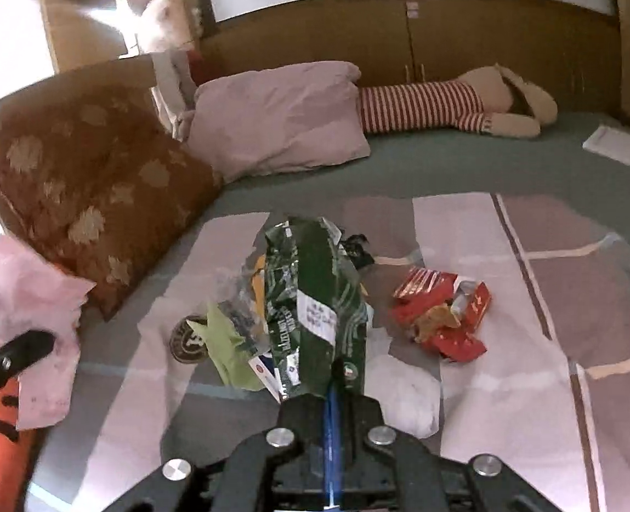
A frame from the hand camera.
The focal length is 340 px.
distance between the surface at (x=236, y=234) and the surface at (x=183, y=24): 1095 mm
the surface at (x=539, y=154) z distance from camera: 698 mm
camera range to the surface at (x=236, y=234): 608 mm
Distance (the surface at (x=321, y=311), the surface at (x=539, y=154)): 862 mm
range to the surface at (x=183, y=24): 1065 mm
the surface at (x=321, y=311) range from camera: 119 mm
